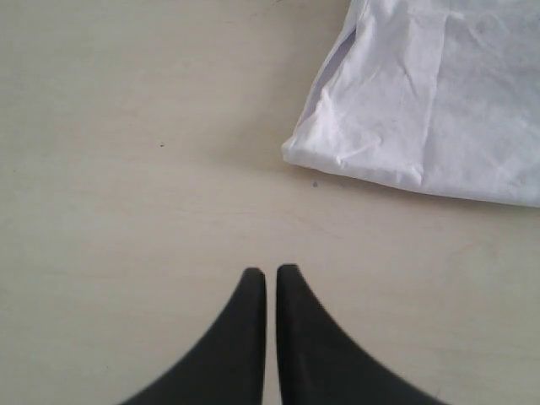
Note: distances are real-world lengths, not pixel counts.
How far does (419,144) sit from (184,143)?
0.22 metres

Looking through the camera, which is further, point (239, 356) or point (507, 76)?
point (507, 76)

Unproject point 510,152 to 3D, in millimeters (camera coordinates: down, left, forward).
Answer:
(-23, -171, 298)

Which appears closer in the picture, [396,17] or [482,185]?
[482,185]

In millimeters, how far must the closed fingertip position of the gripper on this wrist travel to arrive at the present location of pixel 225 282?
224

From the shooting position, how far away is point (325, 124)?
1.126 feet

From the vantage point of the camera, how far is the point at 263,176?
14.82 inches

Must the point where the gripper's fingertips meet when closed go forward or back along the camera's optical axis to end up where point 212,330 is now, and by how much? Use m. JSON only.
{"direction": "back", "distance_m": 0.038}

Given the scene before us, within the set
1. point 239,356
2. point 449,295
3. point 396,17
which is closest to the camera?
point 239,356

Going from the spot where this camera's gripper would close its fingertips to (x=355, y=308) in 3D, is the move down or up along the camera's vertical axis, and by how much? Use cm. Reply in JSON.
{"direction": "down", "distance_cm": 5.7}

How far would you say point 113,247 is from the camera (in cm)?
38.0

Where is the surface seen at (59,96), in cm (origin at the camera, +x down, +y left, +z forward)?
(-10.7, 25.2, 50.7)

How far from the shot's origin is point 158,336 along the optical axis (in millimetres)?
328

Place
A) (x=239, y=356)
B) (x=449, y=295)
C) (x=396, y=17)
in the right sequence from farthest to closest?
(x=396, y=17) > (x=449, y=295) > (x=239, y=356)

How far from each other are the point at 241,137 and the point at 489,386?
10.91 inches

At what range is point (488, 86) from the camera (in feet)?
1.06

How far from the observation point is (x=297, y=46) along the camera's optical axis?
17.55 inches

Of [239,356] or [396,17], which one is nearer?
[239,356]

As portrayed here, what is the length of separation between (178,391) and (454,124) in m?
0.31

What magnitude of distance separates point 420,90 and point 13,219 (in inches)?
16.08

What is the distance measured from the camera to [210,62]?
1.541ft

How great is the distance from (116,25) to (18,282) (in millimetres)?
340

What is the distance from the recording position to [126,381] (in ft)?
1.04

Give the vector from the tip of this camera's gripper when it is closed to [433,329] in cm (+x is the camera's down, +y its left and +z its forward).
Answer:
(6.6, -11.1, 16.2)

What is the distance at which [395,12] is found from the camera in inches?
14.99

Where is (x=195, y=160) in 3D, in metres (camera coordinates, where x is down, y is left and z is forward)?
(-0.024, 0.071, 0.406)

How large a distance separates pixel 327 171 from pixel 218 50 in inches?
8.80
